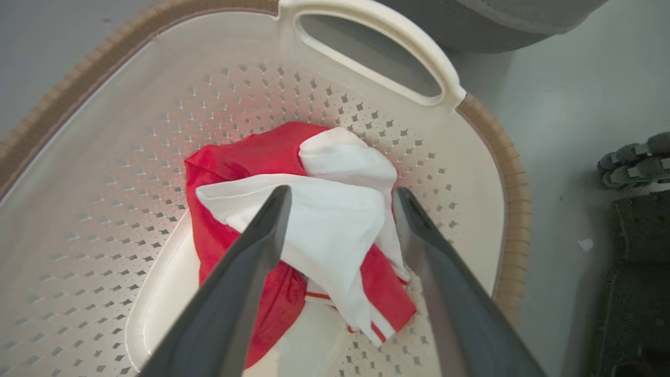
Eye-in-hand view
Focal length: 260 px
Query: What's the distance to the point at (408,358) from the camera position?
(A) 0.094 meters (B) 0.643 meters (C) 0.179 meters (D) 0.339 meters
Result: C
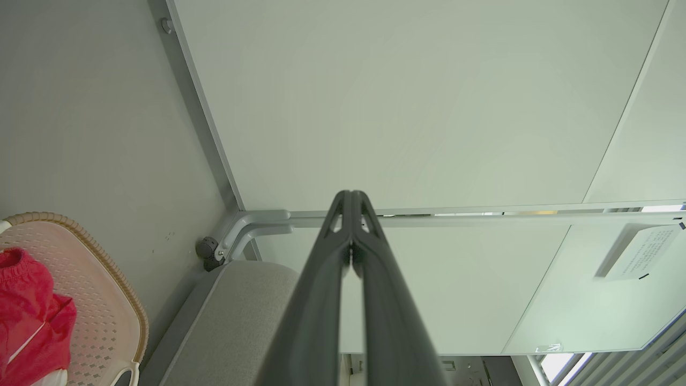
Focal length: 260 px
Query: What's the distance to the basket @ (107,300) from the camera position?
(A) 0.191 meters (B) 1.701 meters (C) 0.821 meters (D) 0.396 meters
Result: D
